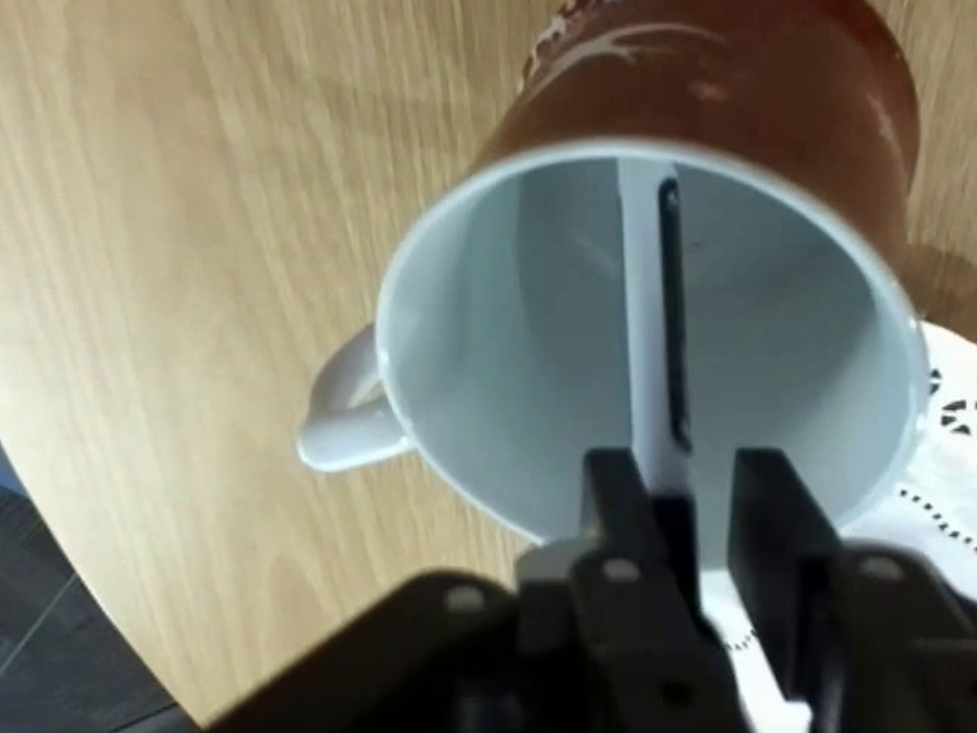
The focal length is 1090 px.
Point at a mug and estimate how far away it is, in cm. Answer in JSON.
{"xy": [714, 121], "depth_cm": 16.6}
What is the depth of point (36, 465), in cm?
41.1
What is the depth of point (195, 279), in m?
0.329
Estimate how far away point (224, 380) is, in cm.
35.2
